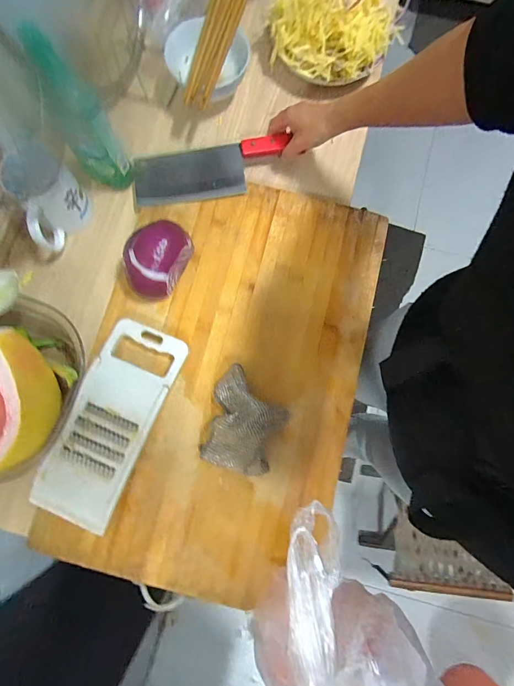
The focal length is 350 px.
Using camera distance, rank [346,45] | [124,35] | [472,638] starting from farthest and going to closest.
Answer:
[472,638] > [124,35] > [346,45]

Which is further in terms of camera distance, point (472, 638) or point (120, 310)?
point (472, 638)

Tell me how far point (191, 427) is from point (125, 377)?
108mm

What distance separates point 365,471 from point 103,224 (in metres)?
1.07

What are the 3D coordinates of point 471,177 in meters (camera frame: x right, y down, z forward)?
(0.741, -0.570, 1.217)

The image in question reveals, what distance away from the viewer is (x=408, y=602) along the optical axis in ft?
3.67

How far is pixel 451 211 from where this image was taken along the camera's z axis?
128.3 cm

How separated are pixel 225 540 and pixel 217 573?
3.7 cm

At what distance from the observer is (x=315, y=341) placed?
0.49 meters

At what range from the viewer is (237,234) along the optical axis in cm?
52.5

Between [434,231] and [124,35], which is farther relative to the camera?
[434,231]

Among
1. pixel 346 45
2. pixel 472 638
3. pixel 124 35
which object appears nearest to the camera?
pixel 346 45

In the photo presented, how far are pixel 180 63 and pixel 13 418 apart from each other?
1.933ft

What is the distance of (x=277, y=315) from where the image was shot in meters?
0.50

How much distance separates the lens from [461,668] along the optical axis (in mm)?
1080

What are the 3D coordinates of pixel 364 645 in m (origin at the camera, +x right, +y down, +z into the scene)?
(0.061, 0.173, 0.201)

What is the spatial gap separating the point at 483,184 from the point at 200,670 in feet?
6.22

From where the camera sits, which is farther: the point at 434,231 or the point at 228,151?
the point at 434,231

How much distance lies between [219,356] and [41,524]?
0.998 feet

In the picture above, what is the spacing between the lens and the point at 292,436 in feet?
1.53

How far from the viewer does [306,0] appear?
0.51 meters

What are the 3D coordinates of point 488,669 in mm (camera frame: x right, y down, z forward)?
(710, 999, 1082)

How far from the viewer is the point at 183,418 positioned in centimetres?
47.0
